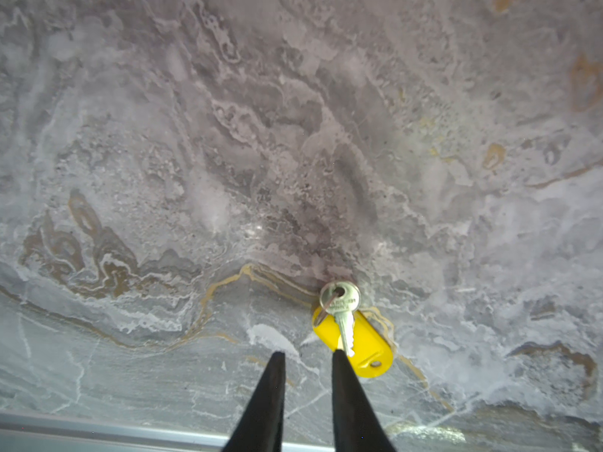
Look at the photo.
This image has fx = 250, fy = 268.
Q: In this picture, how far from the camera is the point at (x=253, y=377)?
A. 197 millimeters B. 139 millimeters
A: B
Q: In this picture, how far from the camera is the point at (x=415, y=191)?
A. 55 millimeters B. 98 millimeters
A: B
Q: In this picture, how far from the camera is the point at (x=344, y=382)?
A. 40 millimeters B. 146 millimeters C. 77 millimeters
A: C
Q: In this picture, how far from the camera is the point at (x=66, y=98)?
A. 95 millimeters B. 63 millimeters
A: A
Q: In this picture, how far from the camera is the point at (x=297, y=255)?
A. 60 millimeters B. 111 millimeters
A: B
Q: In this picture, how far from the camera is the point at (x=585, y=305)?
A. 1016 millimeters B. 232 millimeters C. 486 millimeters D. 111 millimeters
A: D
